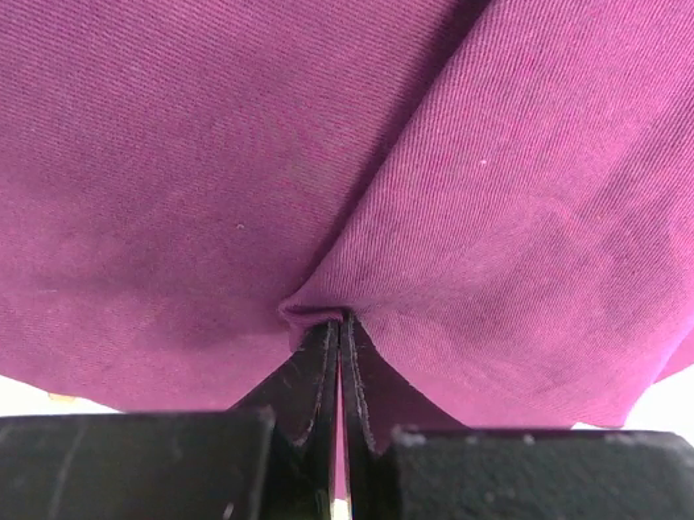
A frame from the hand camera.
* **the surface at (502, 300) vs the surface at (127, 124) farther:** The surface at (502, 300)
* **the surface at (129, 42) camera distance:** 0.084 m
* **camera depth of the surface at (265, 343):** 0.148 m
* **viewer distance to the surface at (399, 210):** 0.113 m
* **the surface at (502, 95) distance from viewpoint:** 0.099 m
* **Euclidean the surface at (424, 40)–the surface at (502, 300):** 0.082 m
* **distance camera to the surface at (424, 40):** 0.093 m
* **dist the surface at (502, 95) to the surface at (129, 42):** 0.067 m
